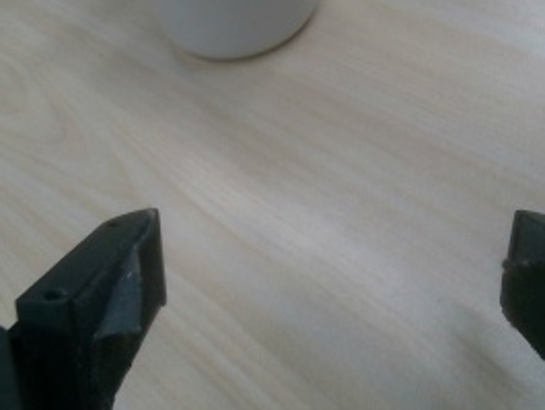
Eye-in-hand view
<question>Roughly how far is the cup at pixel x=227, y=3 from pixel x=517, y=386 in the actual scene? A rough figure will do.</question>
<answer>Approximately 15 cm.</answer>
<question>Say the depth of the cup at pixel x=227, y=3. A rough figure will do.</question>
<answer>Approximately 17 cm.</answer>
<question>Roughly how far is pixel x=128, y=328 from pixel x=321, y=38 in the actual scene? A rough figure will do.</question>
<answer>Approximately 14 cm.</answer>
